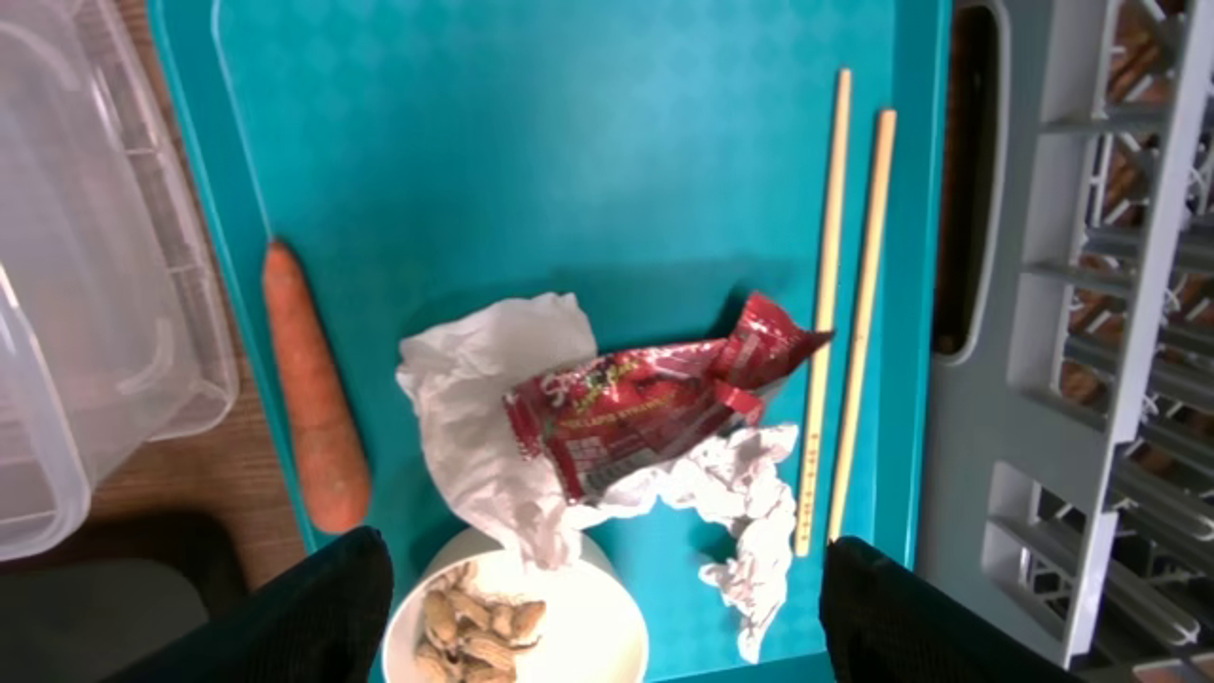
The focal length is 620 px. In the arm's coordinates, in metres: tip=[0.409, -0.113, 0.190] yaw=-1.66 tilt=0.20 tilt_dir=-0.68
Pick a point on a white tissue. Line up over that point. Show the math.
White tissue: pixel (520, 338)
Where the gripper would land: (559, 302)
Offset right in the picture ≈ -0.017 m
Offset up in the picture ≈ -0.016 m
Picture right, in the arm's axes = (cos(yaw), sin(yaw)) = (cos(-1.66), sin(-1.66)) = (-0.089, -0.996)
Picture up, in the arm's axes = (-sin(yaw), cos(yaw)) = (0.996, -0.089)
Move = offset right × picture right + offset up × picture up = -0.017 × (-0.089, -0.996) + (-0.016) × (0.996, -0.089) = (-0.014, 0.018) m
New position = tip + move = (0.409, -0.113) + (-0.014, 0.018) = (0.395, -0.095) m
Distance to move = √((-0.014)² + 0.018²) = 0.023 m
Lined up to begin with (within 0.02 m)? 0.023 ≥ 0.02, so no
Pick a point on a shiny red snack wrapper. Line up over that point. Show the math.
Shiny red snack wrapper: pixel (613, 414)
Where the gripper would land: (559, 302)
Offset right in the picture ≈ 0.022 m
Offset up in the picture ≈ -0.043 m
Picture right, in the arm's axes = (cos(yaw), sin(yaw)) = (cos(-1.66), sin(-1.66)) = (-0.089, -0.996)
Picture up, in the arm's axes = (-sin(yaw), cos(yaw)) = (0.996, -0.089)
Move = offset right × picture right + offset up × picture up = 0.022 × (-0.089, -0.996) + (-0.043) × (0.996, -0.089) = (-0.045, -0.018) m
New position = tip + move = (0.409, -0.113) + (-0.045, -0.018) = (0.364, -0.131) m
Distance to move = √((-0.045)² + (-0.018)²) = 0.048 m
Lined up to begin with (within 0.02 m)? 0.048 ≥ 0.02, so no
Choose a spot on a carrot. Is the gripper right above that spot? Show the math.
Carrot: pixel (331, 463)
Where the gripper would land: (559, 302)
Offset right in the picture ≈ -0.099 m
Offset up in the picture ≈ -0.066 m
Picture right, in the arm's axes = (cos(yaw), sin(yaw)) = (cos(-1.66), sin(-1.66)) = (-0.089, -0.996)
Picture up, in the arm's axes = (-sin(yaw), cos(yaw)) = (0.996, -0.089)
Move = offset right × picture right + offset up × picture up = -0.099 × (-0.089, -0.996) + (-0.066) × (0.996, -0.089) = (-0.057, 0.104) m
New position = tip + move = (0.409, -0.113) + (-0.057, 0.104) = (0.352, -0.009) m
Distance to move = √((-0.057)² + 0.104²) = 0.119 m
Lined up (within 0.02 m)? 0.119 ≥ 0.02, so no
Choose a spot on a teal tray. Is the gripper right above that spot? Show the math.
Teal tray: pixel (486, 150)
Where the gripper would land: (559, 302)
Offset right in the picture ≈ -0.029 m
Offset up in the picture ≈ 0.063 m
Picture right, in the arm's axes = (cos(yaw), sin(yaw)) = (cos(-1.66), sin(-1.66)) = (-0.089, -0.996)
Picture up, in the arm's axes = (-sin(yaw), cos(yaw)) = (0.996, -0.089)
Move = offset right × picture right + offset up × picture up = -0.029 × (-0.089, -0.996) + 0.063 × (0.996, -0.089) = (0.065, 0.023) m
New position = tip + move = (0.409, -0.113) + (0.065, 0.023) = (0.474, -0.090) m
Distance to move = √(0.065² + 0.023²) = 0.069 m
Lined up (within 0.02 m)? 0.069 ≥ 0.02, so no
